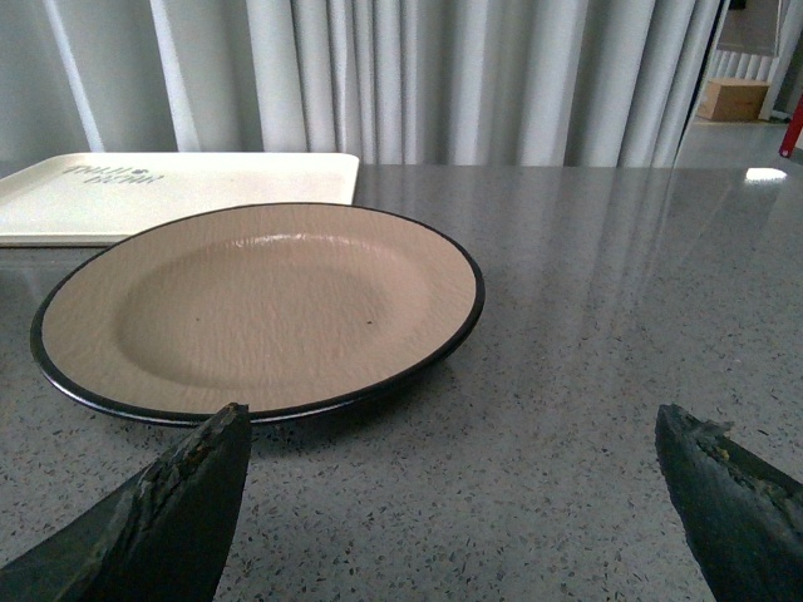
The side-to-side move that centers the gripper on the plate located at (x=294, y=310) is 7.1 cm left.
From where the picture was taken, the plate located at (x=294, y=310) is about 29.2 cm away.
